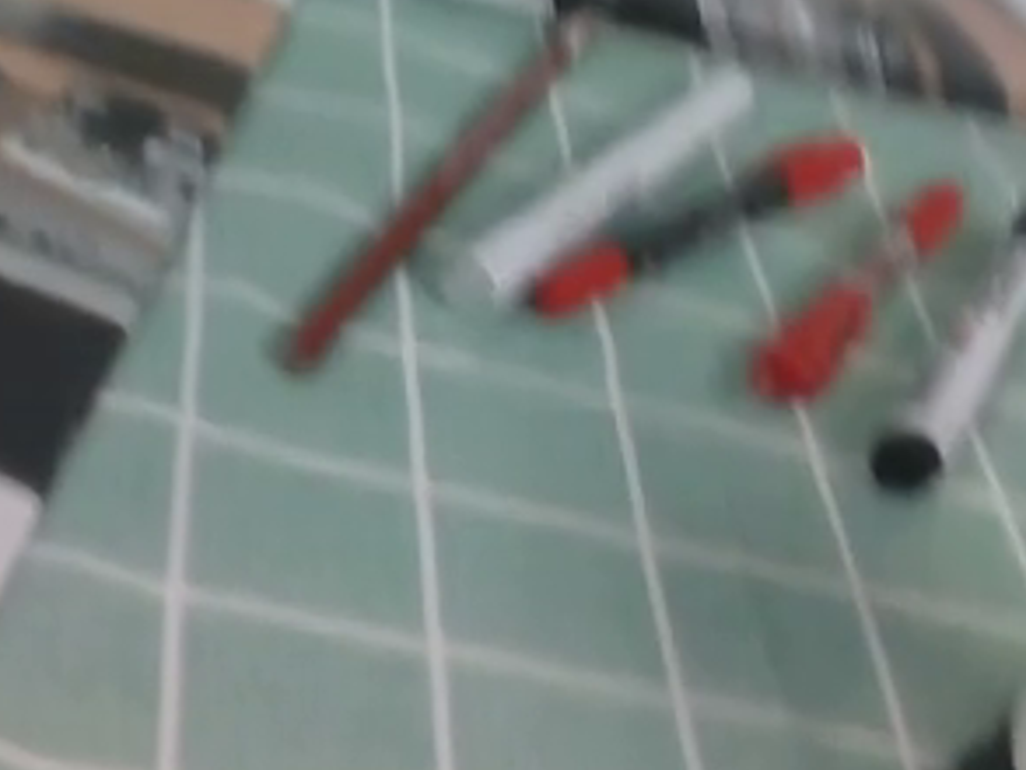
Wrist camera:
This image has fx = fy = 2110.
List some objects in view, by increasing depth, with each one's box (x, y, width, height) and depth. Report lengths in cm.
white marker: [445, 66, 308, 238], 45.6 cm
red marker: [749, 182, 214, 220], 48.1 cm
brown pencil: [280, 10, 315, 361], 52.5 cm
red and black marker: [529, 136, 336, 179], 55.3 cm

